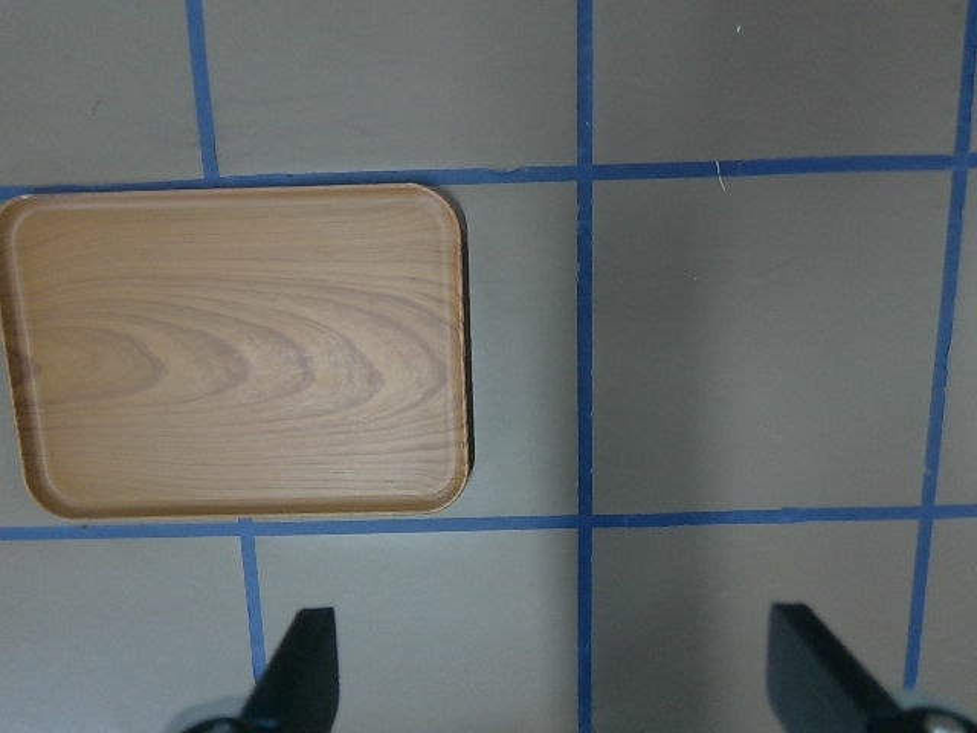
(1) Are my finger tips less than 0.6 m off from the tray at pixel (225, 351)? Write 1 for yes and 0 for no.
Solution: 1
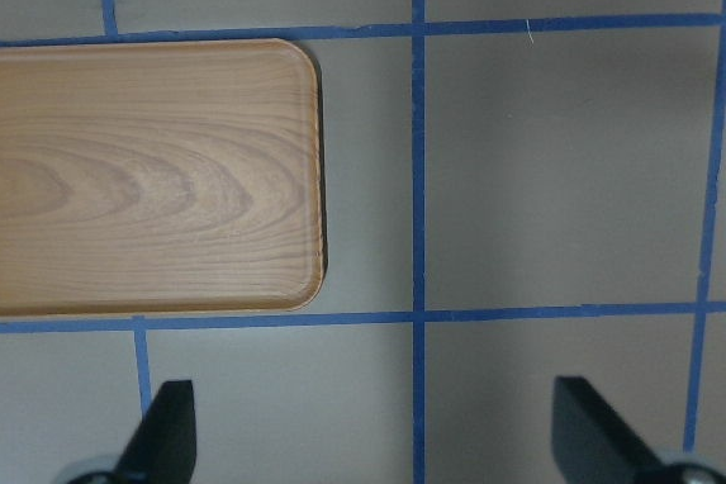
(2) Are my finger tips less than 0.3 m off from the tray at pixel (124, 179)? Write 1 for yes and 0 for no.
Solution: 0
